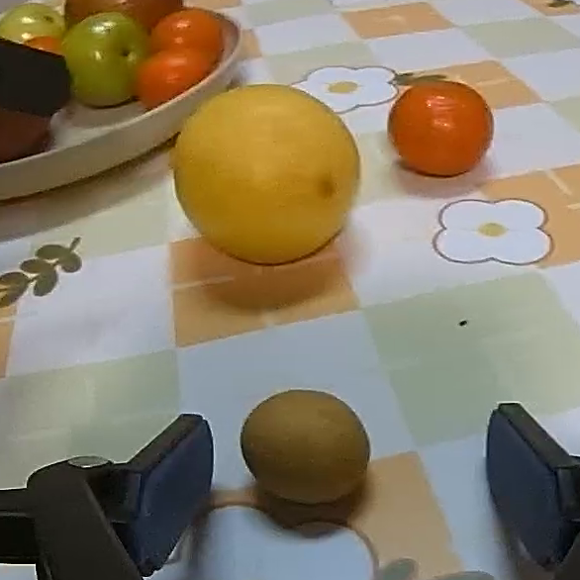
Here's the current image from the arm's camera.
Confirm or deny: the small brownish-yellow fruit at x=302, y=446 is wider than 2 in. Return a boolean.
false
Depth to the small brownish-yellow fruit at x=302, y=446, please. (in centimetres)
~14 cm
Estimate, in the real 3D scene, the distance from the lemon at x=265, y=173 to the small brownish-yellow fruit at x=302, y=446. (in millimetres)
~94 mm
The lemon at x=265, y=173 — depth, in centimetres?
~21 cm
